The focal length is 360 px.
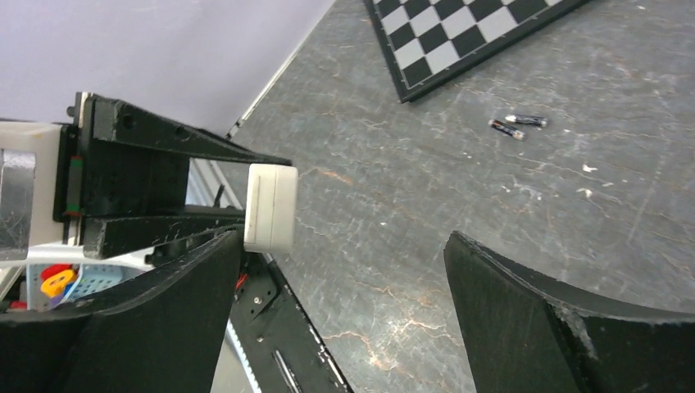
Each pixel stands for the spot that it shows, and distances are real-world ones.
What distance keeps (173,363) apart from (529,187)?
1.215 ft

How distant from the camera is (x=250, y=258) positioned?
0.55 metres

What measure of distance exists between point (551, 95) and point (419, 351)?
0.32m

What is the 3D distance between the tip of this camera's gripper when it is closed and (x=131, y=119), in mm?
128

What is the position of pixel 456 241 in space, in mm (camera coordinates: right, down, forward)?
(42, 16, 134)

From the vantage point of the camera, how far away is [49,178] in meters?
0.17

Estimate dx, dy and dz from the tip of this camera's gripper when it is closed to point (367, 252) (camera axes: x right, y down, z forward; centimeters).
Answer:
(2.9, 5.3, 30.3)

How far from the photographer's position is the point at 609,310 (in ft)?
0.22

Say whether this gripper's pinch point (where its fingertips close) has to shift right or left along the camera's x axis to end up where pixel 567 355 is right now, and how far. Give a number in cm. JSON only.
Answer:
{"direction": "right", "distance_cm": 4.4}

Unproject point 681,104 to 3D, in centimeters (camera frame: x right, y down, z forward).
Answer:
(30.5, -8.5, 32.0)

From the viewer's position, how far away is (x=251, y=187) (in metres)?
0.14

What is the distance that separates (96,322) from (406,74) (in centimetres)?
46.8

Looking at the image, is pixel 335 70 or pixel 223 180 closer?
pixel 335 70

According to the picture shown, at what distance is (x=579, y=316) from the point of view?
64mm

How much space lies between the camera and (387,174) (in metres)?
0.47

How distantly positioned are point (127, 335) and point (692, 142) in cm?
42.8

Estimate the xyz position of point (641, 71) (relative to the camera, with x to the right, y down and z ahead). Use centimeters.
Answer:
(29.0, -12.4, 34.4)

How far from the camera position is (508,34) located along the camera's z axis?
0.41m

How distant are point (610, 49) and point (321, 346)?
18.41 inches

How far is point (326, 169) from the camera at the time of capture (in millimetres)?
530

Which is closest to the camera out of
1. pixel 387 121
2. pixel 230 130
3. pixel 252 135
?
pixel 387 121

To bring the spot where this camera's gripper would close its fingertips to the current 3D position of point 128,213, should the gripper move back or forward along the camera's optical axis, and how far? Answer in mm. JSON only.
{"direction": "forward", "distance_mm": 54}

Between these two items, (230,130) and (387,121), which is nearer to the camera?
(387,121)

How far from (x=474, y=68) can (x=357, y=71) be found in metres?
0.18

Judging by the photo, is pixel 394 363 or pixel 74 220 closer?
pixel 74 220

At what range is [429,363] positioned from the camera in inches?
14.75

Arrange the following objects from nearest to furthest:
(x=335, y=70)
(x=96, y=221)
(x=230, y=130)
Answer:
(x=96, y=221)
(x=335, y=70)
(x=230, y=130)
